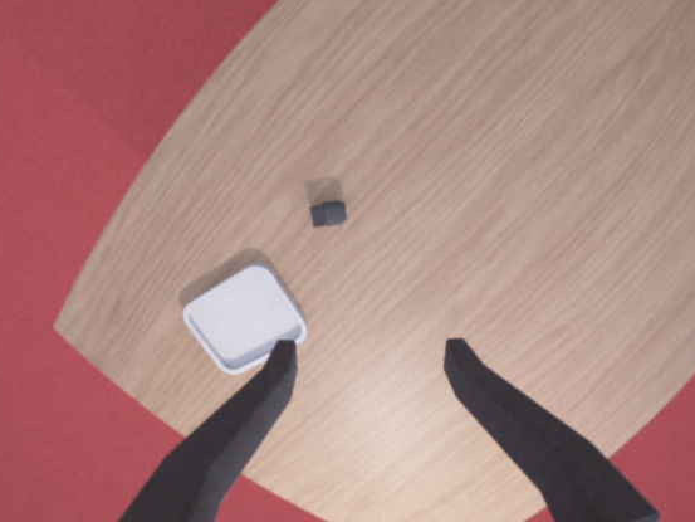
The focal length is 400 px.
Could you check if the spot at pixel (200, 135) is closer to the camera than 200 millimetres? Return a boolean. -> False
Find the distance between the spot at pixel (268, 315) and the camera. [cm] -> 38.6 centimetres or so.
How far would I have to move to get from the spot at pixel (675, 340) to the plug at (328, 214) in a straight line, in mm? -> Straight line: 485 millimetres.
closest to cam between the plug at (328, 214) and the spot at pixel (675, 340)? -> The plug at (328, 214).
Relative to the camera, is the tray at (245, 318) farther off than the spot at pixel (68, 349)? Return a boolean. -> False
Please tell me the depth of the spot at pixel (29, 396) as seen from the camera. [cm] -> Close to 130.7 centimetres.
